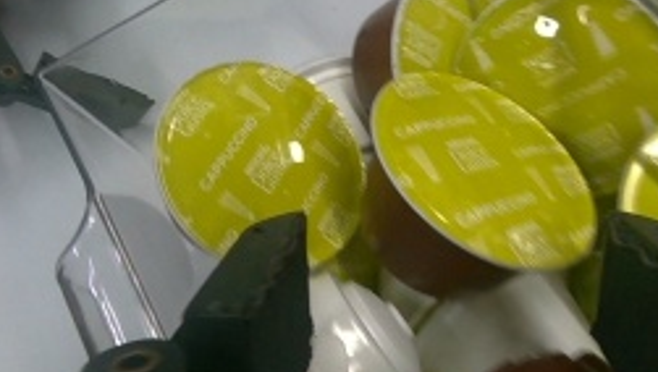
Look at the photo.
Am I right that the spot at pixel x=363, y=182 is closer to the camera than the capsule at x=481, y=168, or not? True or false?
false
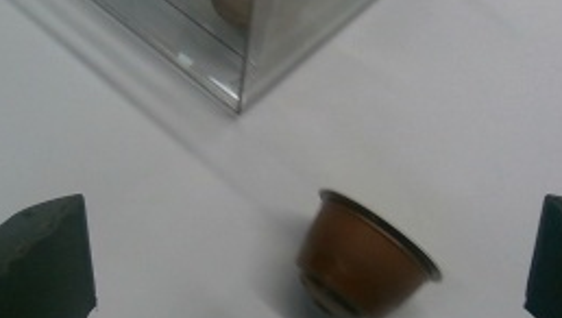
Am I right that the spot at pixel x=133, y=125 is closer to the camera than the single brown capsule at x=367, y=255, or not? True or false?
false
